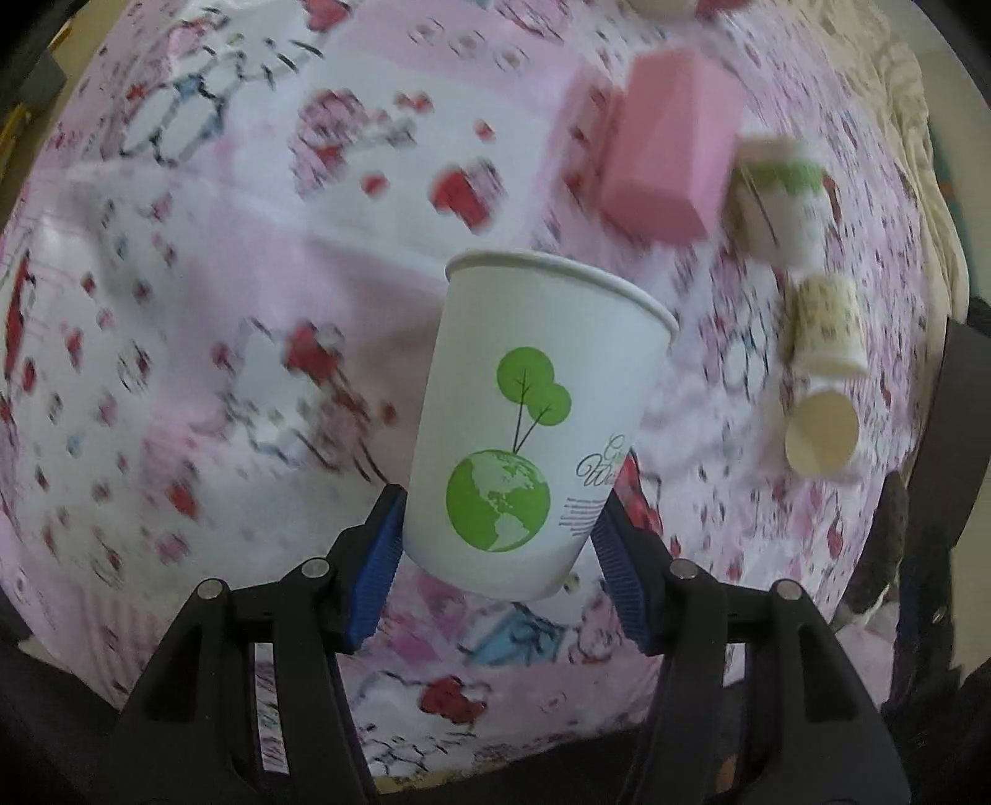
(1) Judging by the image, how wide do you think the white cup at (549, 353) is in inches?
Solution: 2.1 inches
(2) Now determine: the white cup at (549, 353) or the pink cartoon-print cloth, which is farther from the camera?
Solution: the pink cartoon-print cloth
